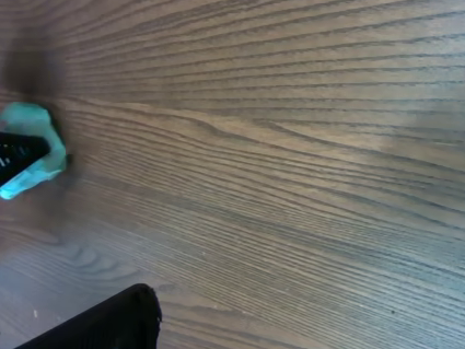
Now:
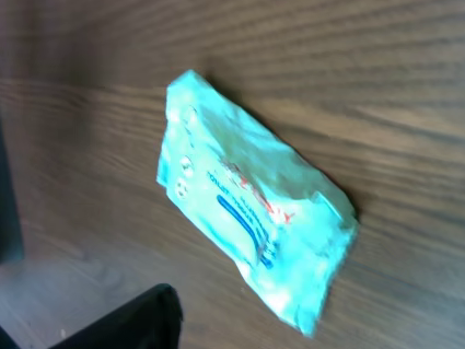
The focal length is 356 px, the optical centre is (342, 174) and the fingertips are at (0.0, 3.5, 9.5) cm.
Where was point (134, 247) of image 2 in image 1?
[108, 229]
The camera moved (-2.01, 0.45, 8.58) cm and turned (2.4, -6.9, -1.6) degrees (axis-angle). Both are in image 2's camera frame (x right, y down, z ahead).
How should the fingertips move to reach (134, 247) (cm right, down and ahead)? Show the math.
Same point in image 1: (108, 229)
Lens distortion: small
With the camera's turn undone = (108, 229) rotated by (-2.4, 6.9, 1.6) degrees = (162, 235)
Shift in x = 162 − 134 = 28 px
Pixels from centre = 162 − 342 = -180 px
Depth = (focal length × move right − pixels from centre × move ahead) / shift = (356 × (-2.01) − (-180) × 8.58) / 28 = (-715.56 − (-1544.4)) / 28 = 828.84 / 28 = 29.6 cm
Right of the camera ≈ -17.5 cm
Down from the camera ≈ 6.1 cm
From the fingertips = (right, down, depth) − fingertips = (-17.5, 6.1, 29.6) − (0.0, 3.5, 9.5) = (-17.5, 2.6, 20.1) cm
Would the fingertips close on that exact spot? no
